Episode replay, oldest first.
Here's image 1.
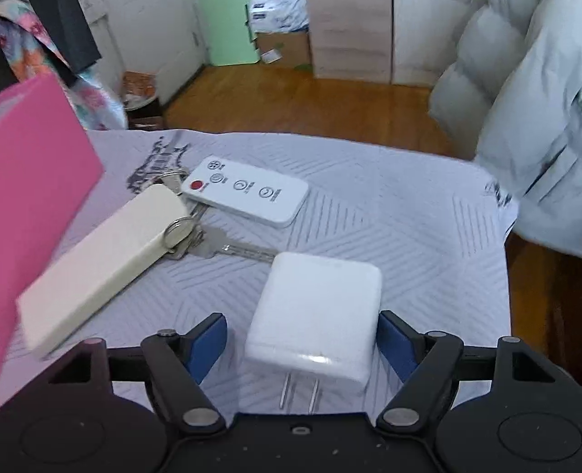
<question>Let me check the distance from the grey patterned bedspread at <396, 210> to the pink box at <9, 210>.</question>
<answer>258 mm</answer>
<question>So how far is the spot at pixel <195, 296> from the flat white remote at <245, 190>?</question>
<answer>77 mm</answer>
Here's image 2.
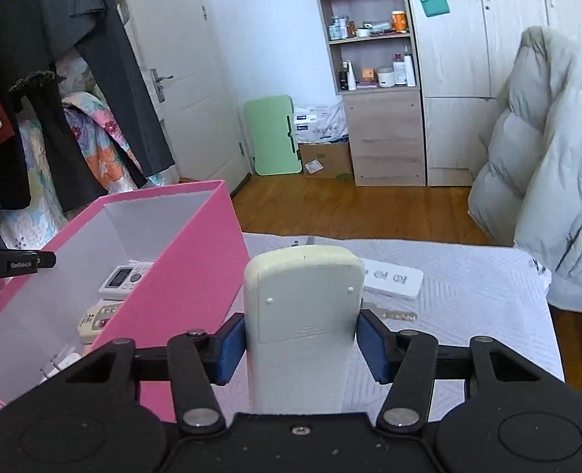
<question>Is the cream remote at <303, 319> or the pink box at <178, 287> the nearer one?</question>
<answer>The cream remote</answer>
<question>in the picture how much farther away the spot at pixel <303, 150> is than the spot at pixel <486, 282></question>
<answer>1967 mm</answer>
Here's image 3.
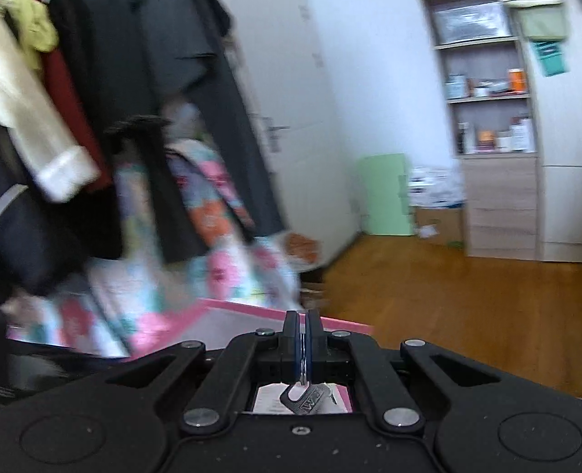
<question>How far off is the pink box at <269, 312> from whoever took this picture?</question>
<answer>317 mm</answer>
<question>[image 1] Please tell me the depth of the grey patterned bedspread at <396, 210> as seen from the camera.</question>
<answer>204 mm</answer>
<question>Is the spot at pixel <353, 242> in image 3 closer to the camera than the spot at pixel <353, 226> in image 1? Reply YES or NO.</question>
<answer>NO</answer>
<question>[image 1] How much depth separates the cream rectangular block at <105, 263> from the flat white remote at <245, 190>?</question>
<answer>40 mm</answer>
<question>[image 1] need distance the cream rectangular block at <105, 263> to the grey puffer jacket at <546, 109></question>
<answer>572 mm</answer>
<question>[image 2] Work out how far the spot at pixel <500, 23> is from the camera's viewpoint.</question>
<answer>1224 mm</answer>
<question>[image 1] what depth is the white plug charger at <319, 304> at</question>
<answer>143 mm</answer>
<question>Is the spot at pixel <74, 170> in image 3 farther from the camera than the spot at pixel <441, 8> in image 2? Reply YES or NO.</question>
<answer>NO</answer>
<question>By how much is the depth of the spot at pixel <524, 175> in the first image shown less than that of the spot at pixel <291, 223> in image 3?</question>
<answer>1475 mm</answer>
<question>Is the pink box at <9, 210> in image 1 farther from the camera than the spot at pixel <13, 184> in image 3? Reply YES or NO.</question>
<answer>NO</answer>
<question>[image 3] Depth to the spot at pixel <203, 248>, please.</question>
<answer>1028 mm</answer>
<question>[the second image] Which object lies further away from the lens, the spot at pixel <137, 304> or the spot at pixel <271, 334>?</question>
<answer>The spot at pixel <137, 304></answer>
